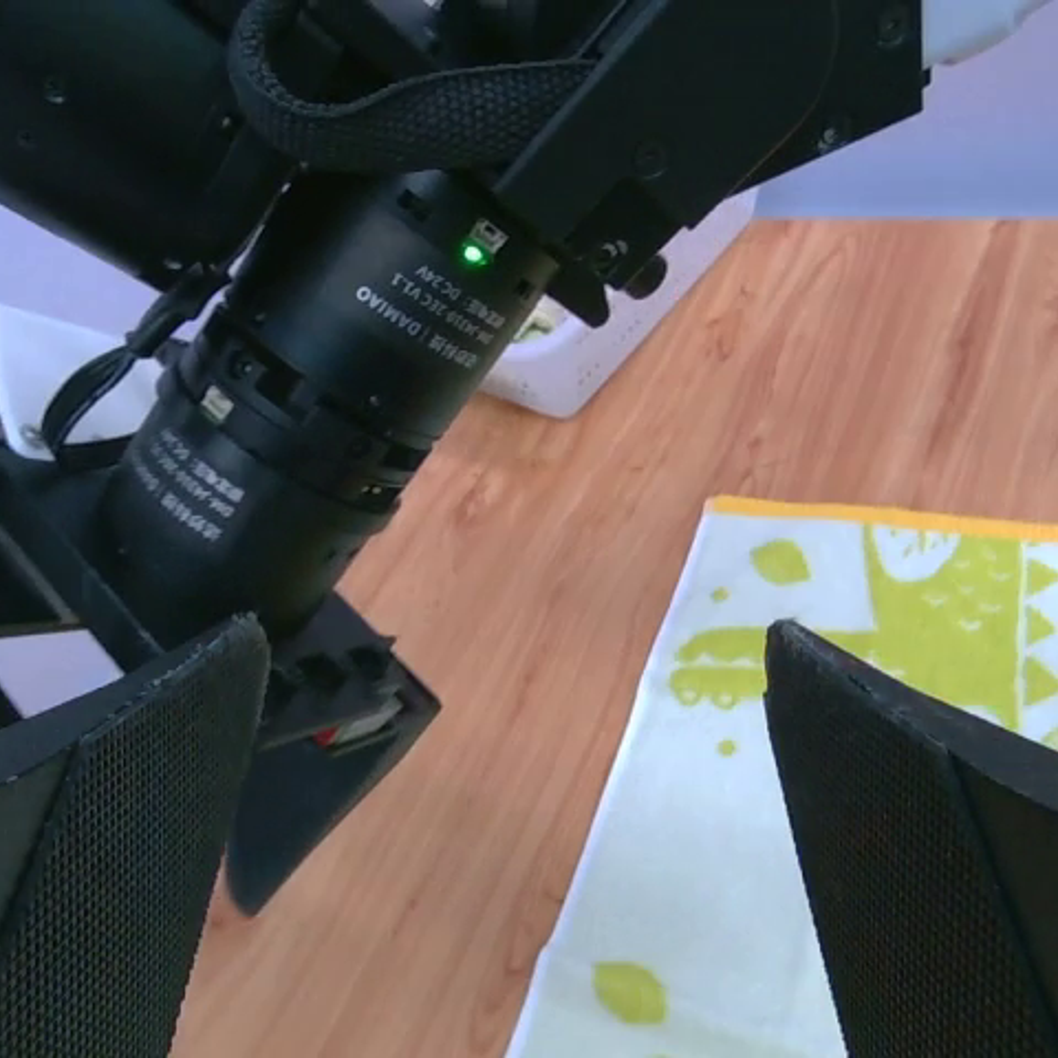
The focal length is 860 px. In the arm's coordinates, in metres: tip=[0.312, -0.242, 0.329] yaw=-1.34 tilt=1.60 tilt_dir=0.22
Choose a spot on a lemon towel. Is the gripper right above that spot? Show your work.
Lemon towel: pixel (682, 953)
Spot straight below the gripper: (753, 1045)
Gap right in the image ≈ -0.026 m
Gap up in the image ≈ 0.040 m
Image right, in the arm's axes = (cos(yaw), sin(yaw)) = (cos(-1.34), sin(-1.34)) = (0.229, -0.973)
Image up, in the arm's axes = (-sin(yaw), cos(yaw)) = (0.973, 0.229)
Move = gap right × image right + gap up × image up = -0.026 × (0.229, -0.973) + 0.040 × (0.973, 0.229) = (0.033, 0.034) m
Target = tip + move = (0.312, -0.242) + (0.033, 0.034) = (0.345, -0.208) m
Distance to move = √(0.033² + 0.034²) = 0.047 m
Lined up (within 0.02 m)? 0.047 ≥ 0.02, so no
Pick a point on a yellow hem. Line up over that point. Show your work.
Yellow hem: pixel (726, 505)
Spot straight below the gripper: (753, 1045)
Gap right in the image ≈ 0.037 m, ignoring height (the point only appears left of the landing spot because of the viewpoint)
Gap up in the image ≈ 0.308 m
Image right, in the arm's axes = (cos(yaw), sin(yaw)) = (cos(-1.34), sin(-1.34)) = (0.229, -0.973)
Image up, in the arm's axes = (-sin(yaw), cos(yaw)) = (0.973, 0.229)
Move = gap right × image right + gap up × image up = 0.037 × (0.229, -0.973) + 0.308 × (0.973, 0.229) = (0.308, 0.035) m
Target = tip + move = (0.312, -0.242) + (0.308, 0.035) = (0.620, -0.207) m
Distance to move = √(0.308² + 0.035²) = 0.310 m
Lined up to begin with (within 0.02 m)? 0.310 ≥ 0.02, so no
